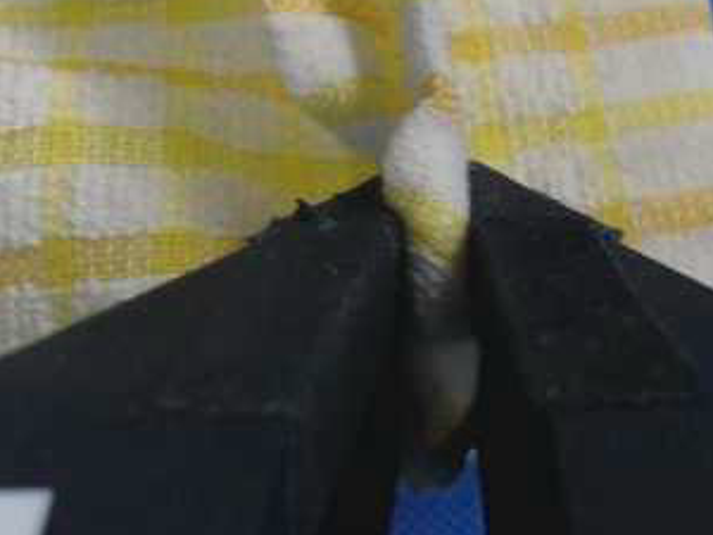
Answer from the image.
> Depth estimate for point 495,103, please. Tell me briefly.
Around 18.5 cm.
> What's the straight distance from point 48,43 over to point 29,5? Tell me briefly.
Straight line: 0.6 cm.
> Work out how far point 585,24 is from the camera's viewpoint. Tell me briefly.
18.6 cm, roughly.
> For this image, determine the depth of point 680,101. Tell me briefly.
Approximately 18.1 cm.
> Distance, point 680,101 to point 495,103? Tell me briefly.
2.3 cm or so.
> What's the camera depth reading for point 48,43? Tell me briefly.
Roughly 18.0 cm.
